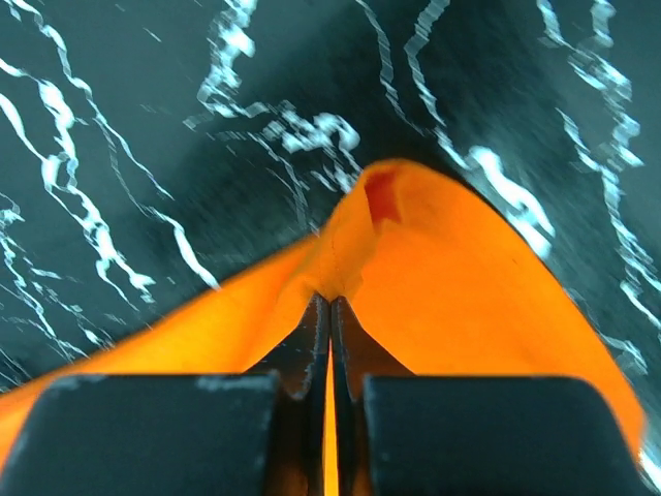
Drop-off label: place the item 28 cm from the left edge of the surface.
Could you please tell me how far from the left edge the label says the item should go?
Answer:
28 cm
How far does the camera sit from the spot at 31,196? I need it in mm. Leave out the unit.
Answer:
215
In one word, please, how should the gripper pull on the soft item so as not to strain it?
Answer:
Gently
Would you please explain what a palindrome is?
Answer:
A palindrome is a word or phrase that reads the same forwards and backwards.
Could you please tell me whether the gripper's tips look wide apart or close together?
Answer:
Close together
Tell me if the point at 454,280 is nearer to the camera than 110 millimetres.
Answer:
no
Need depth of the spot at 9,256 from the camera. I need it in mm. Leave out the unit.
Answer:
232
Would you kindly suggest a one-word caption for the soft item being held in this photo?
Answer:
Fabric
